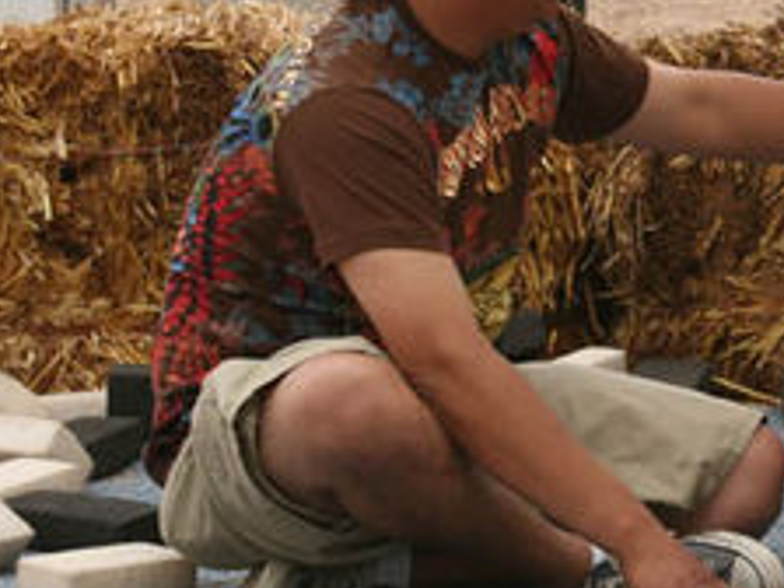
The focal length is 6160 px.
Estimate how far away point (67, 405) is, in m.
11.60
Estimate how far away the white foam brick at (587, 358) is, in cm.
1167.2
